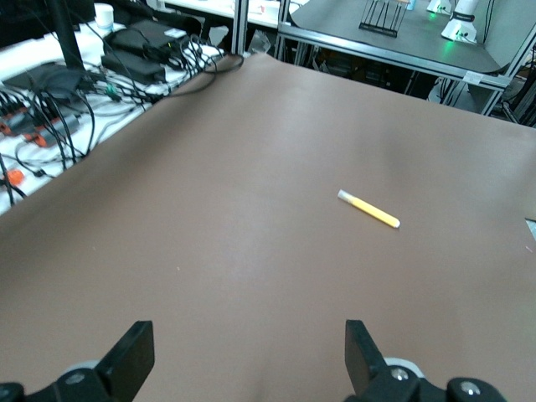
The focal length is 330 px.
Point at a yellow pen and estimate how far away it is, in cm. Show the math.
Location: (360, 204)
Edges: (338, 193), (399, 225)
Size in the image = sqrt((399 - 338)^2 + (225 - 193)^2) = 69 px
Real size: about 13.2 cm
Depth = focal length * real size / size in the image = 330 * 13.2 / 69 = 63.1 cm
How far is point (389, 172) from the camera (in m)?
0.767
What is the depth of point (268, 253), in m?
0.529
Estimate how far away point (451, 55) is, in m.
1.805
